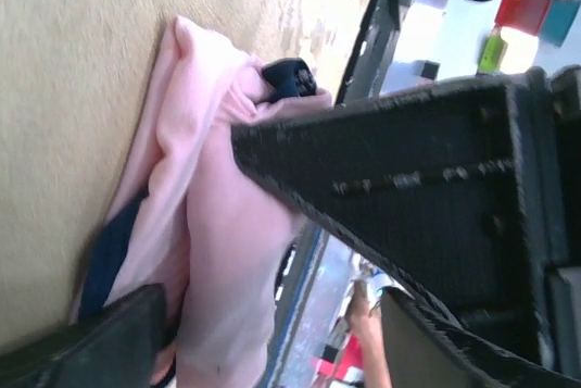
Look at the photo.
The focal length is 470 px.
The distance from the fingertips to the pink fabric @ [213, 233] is three centimetres.
